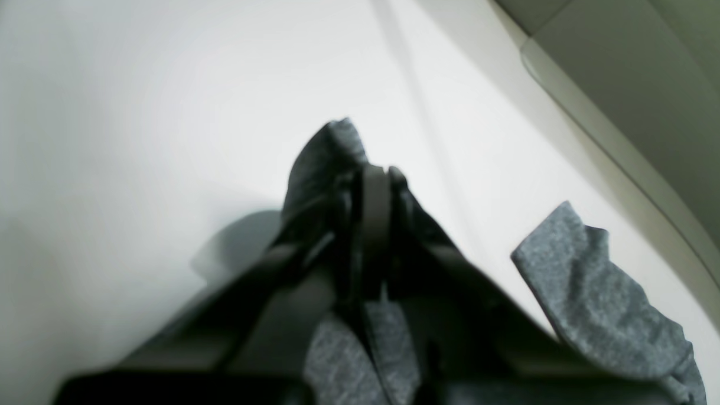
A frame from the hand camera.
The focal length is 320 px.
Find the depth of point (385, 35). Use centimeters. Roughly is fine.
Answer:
30cm or so.
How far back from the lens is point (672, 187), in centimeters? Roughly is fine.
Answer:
41cm from the camera.
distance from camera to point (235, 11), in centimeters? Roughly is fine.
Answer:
I'd say 24cm.
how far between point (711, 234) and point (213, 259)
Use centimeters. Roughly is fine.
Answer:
approx 60cm
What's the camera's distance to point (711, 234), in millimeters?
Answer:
Its depth is about 413mm.
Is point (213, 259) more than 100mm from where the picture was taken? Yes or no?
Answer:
Yes.
